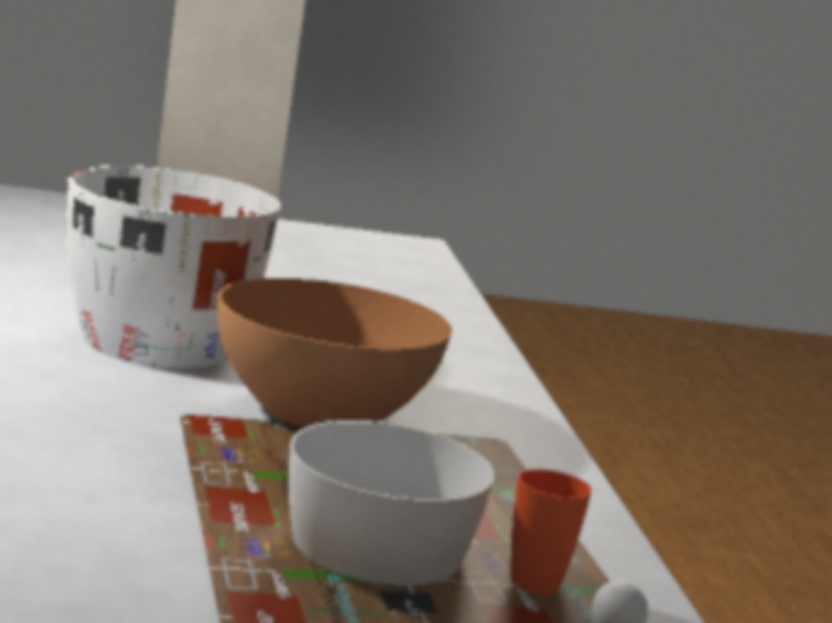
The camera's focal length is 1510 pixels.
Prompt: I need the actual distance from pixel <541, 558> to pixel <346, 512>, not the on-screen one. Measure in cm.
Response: 15

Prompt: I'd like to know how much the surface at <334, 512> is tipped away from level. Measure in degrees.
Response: 83

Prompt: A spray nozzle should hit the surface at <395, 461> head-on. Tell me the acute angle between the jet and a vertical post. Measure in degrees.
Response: 81

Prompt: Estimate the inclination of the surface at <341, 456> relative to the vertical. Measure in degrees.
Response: 8

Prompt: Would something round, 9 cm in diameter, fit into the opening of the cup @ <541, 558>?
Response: no

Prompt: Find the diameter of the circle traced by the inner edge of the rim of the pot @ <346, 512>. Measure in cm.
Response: 15

